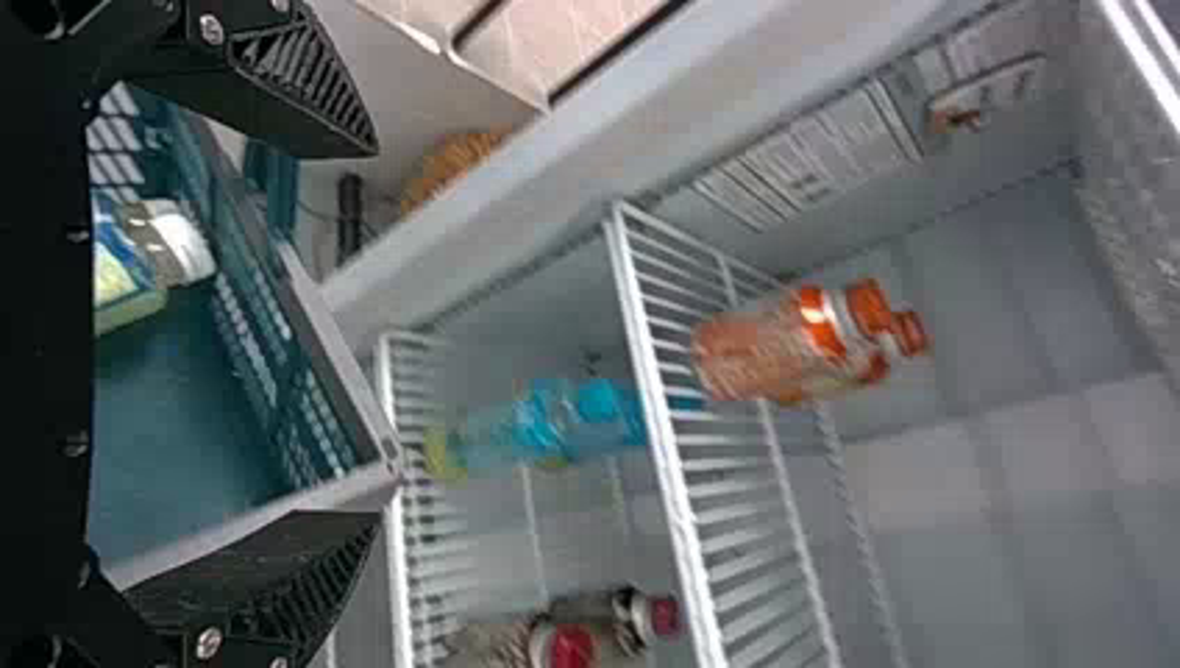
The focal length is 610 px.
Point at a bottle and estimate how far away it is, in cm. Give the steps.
Location: (791, 340)
Edges: (695, 363), (889, 311)
Size in pixels = √((889 − 695)² + (363 − 311)²) = 201 px
Physical size ≈ 12.9 cm
Depth = focal length × physical size ÷ size in pixels = 610 × 12.9 ÷ 201 = 39.1 cm
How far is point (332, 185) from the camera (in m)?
1.51
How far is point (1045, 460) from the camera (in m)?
0.53
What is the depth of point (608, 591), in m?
0.59
